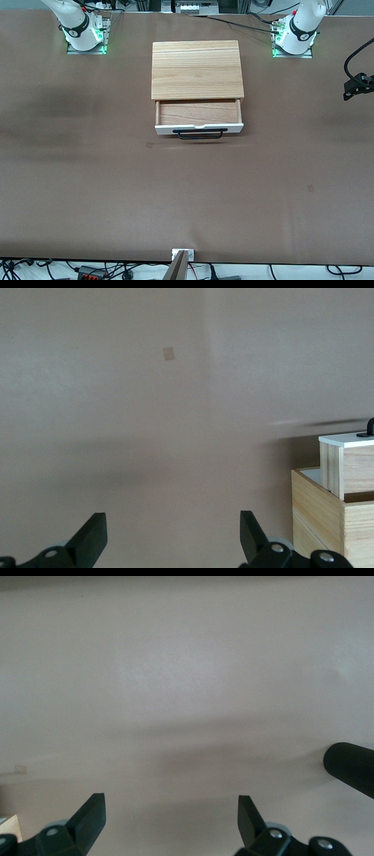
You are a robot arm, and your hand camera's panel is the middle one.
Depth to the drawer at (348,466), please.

0.447 meters

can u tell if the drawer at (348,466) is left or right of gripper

Right

